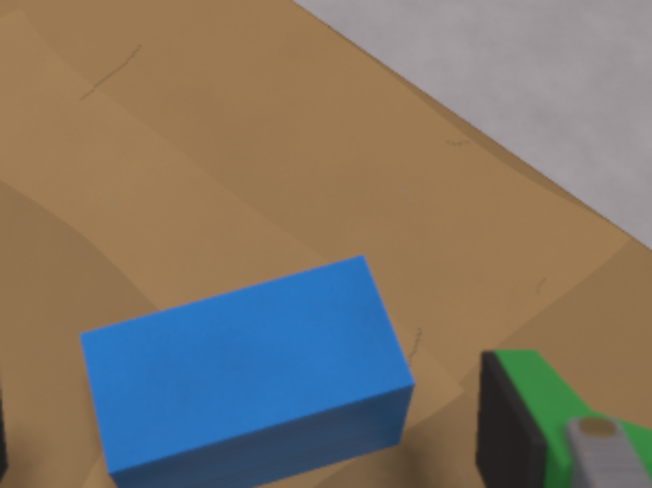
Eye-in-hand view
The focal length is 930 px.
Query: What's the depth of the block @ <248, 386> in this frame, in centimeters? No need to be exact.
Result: 18 centimeters
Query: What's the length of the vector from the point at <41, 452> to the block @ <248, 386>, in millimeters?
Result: 62 millimeters
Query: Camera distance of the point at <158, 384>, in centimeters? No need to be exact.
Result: 18 centimeters
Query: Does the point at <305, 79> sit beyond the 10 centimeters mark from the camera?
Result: yes
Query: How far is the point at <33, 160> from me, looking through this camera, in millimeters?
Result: 250 millimeters
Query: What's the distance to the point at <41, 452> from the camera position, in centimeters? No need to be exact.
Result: 21 centimeters
